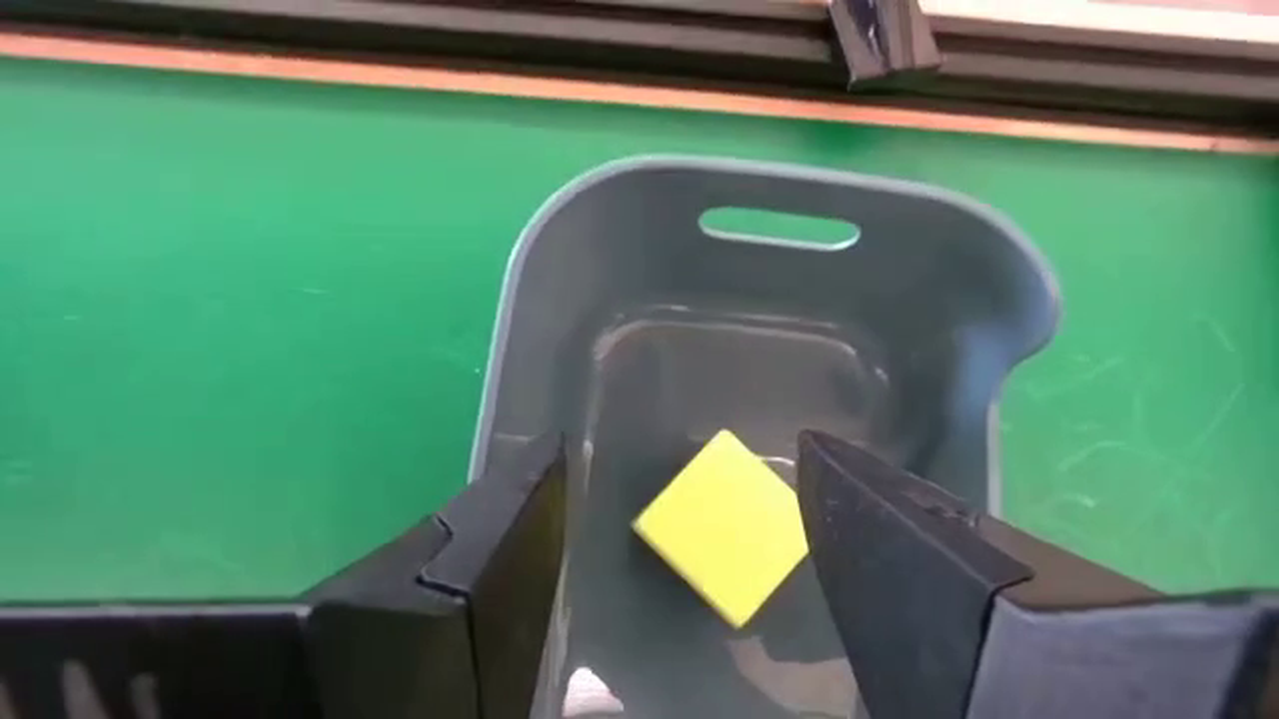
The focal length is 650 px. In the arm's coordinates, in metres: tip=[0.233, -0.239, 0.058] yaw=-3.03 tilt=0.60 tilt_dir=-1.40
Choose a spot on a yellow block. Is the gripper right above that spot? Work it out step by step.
Yellow block: at (724, 524)
Going straight down, the gripper lands at: (687, 475)
Gap right in the picture ~ 0.008 m
Gap up in the picture ~ -0.011 m
Picture right, in the arm's axes = (cos(yaw), sin(yaw)) = (cos(-3.03), sin(-3.03)) = (-0.994, -0.111)
Picture up, in the arm's axes = (-sin(yaw), cos(yaw)) = (0.111, -0.994)
Move = gap right * picture right + gap up * picture up = 0.008 * (-0.994, -0.111) + (-0.011) * (0.111, -0.994) = (-0.009, 0.010) m
Target = tip + move = (0.233, -0.239) + (-0.009, 0.010) = (0.224, -0.229) m
Length of the move = sqrt((-0.009)**2 + 0.010**2) = 0.013 m
Lined up (within 0.02 m)? 0.013 < 0.02, so yes
